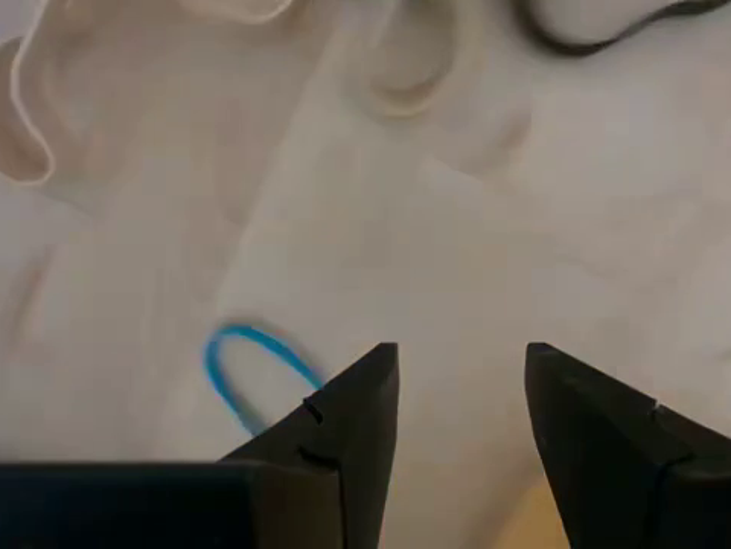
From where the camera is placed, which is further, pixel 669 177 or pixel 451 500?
pixel 451 500

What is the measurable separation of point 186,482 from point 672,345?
0.661 feet

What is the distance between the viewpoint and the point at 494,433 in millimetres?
197

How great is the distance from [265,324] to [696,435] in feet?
0.500

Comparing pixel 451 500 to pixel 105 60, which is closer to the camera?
pixel 105 60

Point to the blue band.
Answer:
[252, 366]

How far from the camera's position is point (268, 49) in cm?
16.8

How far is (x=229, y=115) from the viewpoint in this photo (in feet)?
0.568

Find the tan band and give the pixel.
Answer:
(11, 92)

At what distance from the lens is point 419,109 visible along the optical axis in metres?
0.170

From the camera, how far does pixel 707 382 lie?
18.8 centimetres

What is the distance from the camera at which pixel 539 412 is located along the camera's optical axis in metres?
0.093

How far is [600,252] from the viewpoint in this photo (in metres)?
0.178

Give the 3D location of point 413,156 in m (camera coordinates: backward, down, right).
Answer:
(-0.173, -0.042, 0.017)

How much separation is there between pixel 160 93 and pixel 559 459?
6.50 inches

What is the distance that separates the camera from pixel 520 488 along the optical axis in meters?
0.202

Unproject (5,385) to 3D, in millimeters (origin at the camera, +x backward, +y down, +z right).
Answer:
(-200, 42, -137)

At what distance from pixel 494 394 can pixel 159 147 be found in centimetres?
15.4

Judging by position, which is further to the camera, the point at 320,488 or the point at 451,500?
the point at 451,500
